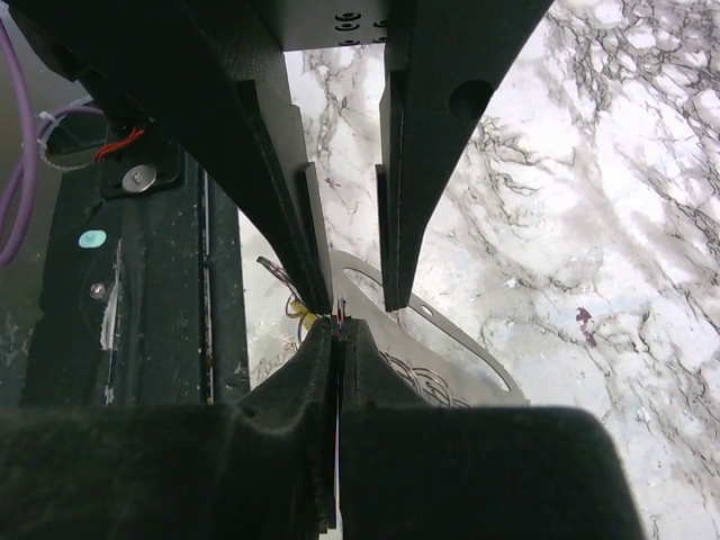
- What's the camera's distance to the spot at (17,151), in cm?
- Approx. 40.6 centimetres
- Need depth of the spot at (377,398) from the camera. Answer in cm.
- Approx. 8.0 centimetres
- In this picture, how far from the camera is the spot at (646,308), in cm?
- Approx. 26.1 centimetres
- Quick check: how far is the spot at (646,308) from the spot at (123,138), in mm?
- Approx. 431 millimetres
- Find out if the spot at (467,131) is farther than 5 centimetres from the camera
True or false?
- True
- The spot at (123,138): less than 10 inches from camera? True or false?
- False
